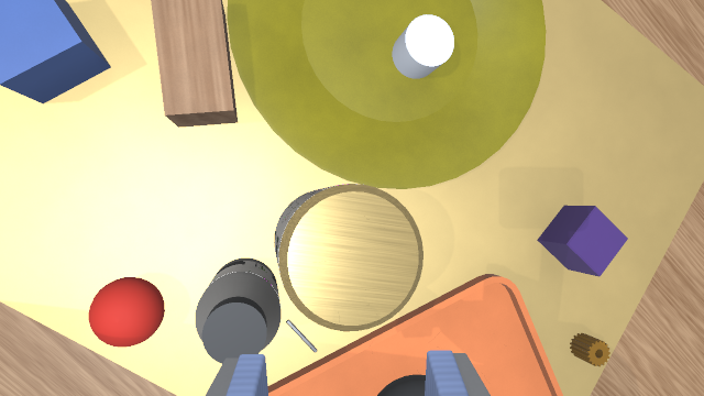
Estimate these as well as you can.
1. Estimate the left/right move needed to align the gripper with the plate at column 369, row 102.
Right 0.019 meters
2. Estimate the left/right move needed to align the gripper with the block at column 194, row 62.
Left 0.090 meters
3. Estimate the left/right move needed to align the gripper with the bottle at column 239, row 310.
Left 0.051 meters
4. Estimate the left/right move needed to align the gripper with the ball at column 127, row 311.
Left 0.128 meters
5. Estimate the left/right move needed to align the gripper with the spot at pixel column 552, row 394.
Right 0.167 meters
